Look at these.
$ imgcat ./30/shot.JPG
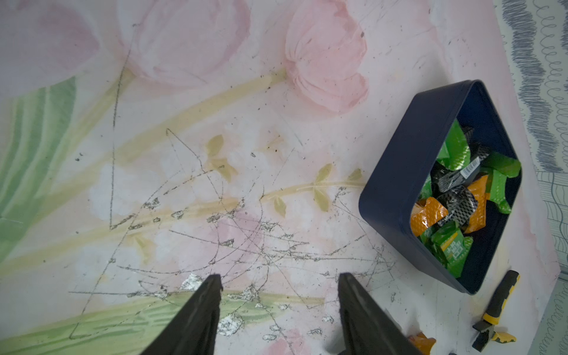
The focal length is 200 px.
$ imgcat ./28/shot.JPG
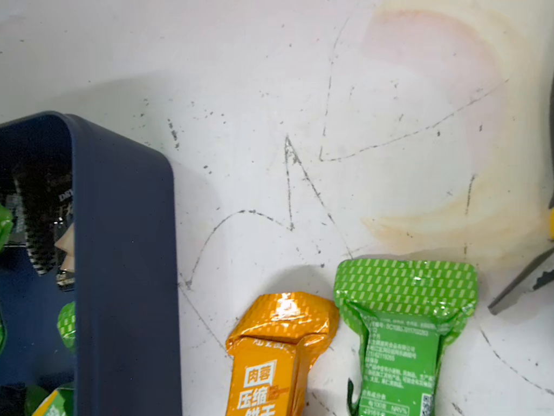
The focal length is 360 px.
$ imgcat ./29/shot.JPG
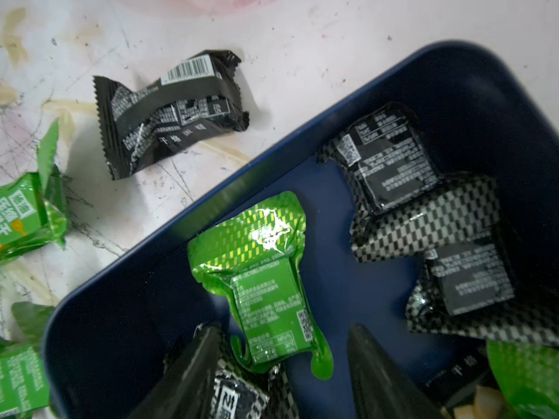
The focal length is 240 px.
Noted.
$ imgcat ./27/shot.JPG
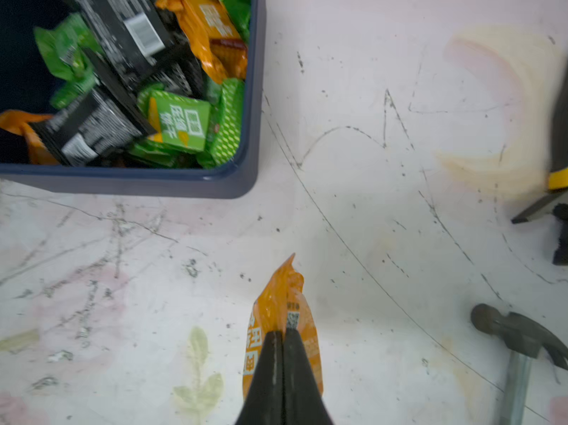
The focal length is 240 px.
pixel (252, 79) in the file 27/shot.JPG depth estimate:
147 mm.
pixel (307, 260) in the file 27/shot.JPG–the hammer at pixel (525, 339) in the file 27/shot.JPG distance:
148 mm.
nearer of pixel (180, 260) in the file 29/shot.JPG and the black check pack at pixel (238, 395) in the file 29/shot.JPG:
The black check pack at pixel (238, 395) in the file 29/shot.JPG.
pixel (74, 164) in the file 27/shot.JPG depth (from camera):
159 mm.
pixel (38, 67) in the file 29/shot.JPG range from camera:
153 mm.
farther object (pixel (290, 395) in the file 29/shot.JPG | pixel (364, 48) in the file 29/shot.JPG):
Pixel (364, 48) in the file 29/shot.JPG.
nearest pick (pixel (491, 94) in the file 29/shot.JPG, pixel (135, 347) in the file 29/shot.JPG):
Pixel (491, 94) in the file 29/shot.JPG.
